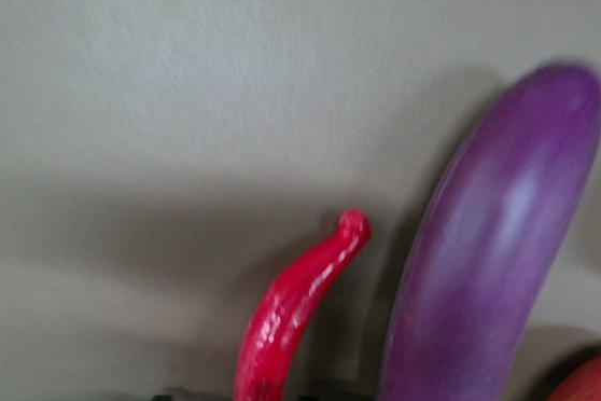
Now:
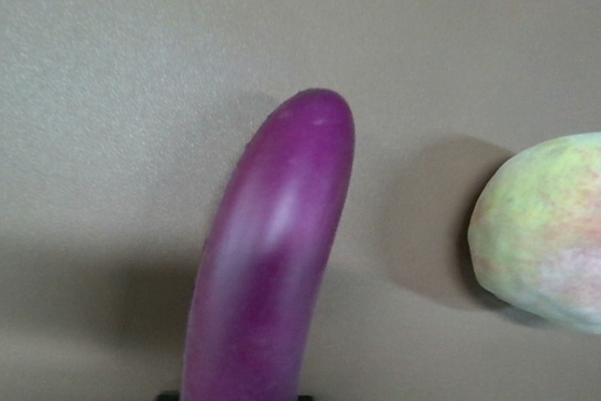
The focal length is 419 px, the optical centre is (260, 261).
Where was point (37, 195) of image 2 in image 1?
[254, 174]
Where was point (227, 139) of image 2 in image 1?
[444, 114]
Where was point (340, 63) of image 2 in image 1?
[584, 19]
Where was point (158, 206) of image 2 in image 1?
[366, 185]
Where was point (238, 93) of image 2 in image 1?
[461, 63]
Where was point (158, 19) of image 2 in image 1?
out of view
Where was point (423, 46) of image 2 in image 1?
out of view
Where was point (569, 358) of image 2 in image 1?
out of view
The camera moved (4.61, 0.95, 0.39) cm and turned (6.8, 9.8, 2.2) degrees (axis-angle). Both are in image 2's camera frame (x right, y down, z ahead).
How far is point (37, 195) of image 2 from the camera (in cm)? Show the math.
Same point in image 1: (254, 174)
Lens distortion: small
Without the rotation = (254, 174) rotated by (-6.8, -9.8, -2.2) degrees = (180, 226)
Parallax in x = 180 - 37 = 143 px
Pixels from centre = 180 - 260 = -80 px
Depth = (focal length · move right - pixels from centre · move ahead) / parallax = (419 · 4.61 - (-80) · 0.39) / 143 = (1931.59 - (-31.2)) / 143 = 1962.79 / 143 = 13.7 cm
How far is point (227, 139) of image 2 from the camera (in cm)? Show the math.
Same point in image 1: (444, 114)
Lens distortion: small
Without the rotation = (444, 114) rotated by (-6.8, -9.8, -2.2) degrees = (355, 169)
Parallax in x = 355 - 227 = 128 px
Pixels from centre = 355 - 260 = 95 px
Depth = (focal length · move right - pixels from centre · move ahead) / parallax = (419 · 4.61 - 95 · 0.39) / 128 = (1931.59 - 37.05) / 128 = 1894.54 / 128 = 14.8 cm
